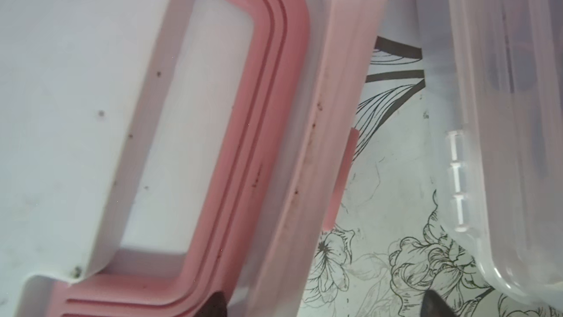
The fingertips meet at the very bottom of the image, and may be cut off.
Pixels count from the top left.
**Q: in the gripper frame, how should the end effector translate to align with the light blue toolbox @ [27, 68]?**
8.6 cm left; 6.8 cm up

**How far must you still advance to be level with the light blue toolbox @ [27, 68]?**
2.0 cm

